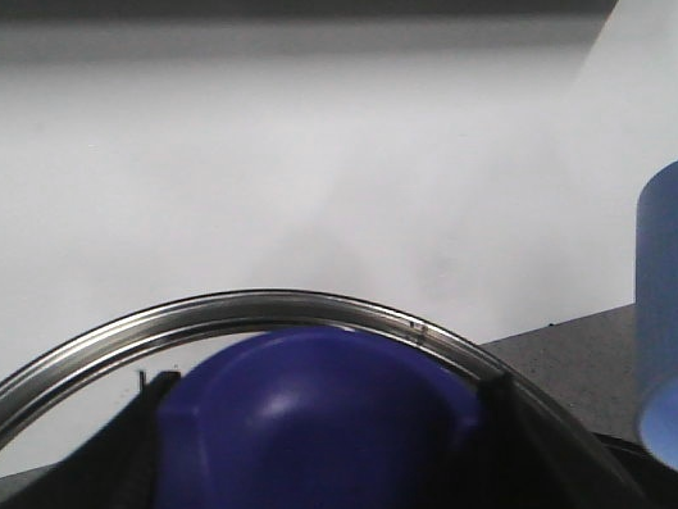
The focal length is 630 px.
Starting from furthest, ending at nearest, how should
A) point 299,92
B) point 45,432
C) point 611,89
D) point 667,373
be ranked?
point 611,89, point 45,432, point 299,92, point 667,373

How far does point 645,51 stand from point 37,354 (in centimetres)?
46.0

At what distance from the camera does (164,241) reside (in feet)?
1.216

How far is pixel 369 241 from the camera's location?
0.442 metres

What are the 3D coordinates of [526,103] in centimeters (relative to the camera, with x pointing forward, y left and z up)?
(44.1, -13.1, 10.6)

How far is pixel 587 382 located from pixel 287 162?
1.040ft

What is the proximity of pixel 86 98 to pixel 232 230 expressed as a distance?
11.5cm

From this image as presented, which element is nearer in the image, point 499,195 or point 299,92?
point 299,92

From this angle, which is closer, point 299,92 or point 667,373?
point 667,373

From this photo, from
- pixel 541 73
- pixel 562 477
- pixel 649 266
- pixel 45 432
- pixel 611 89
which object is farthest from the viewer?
pixel 611 89

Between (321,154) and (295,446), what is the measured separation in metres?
0.296

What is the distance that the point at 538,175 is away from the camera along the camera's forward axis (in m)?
0.479

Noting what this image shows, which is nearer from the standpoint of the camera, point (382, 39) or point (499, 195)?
point (382, 39)

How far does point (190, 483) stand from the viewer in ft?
0.293

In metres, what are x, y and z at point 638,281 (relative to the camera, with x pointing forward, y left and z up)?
(0.250, -0.117, -0.010)

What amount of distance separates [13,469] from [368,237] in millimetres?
272

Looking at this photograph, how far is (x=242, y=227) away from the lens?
391 millimetres

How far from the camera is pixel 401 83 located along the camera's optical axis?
0.391m

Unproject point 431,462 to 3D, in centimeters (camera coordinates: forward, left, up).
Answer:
(10.7, -1.5, -3.5)

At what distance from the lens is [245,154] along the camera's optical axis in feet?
1.201

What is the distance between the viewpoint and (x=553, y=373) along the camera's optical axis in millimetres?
529

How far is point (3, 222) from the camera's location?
323 millimetres
